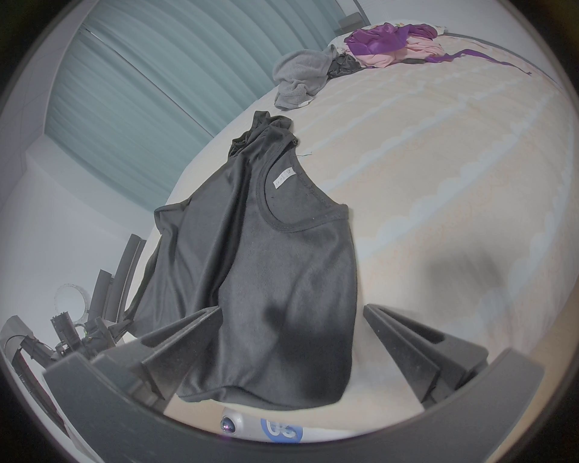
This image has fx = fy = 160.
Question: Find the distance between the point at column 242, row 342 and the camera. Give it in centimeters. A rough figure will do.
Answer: about 11cm

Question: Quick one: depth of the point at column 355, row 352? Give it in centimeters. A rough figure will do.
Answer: about 7cm

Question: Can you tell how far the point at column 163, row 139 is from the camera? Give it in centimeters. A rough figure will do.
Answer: about 122cm

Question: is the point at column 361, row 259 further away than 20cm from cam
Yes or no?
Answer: no

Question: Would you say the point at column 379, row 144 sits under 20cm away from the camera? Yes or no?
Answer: yes

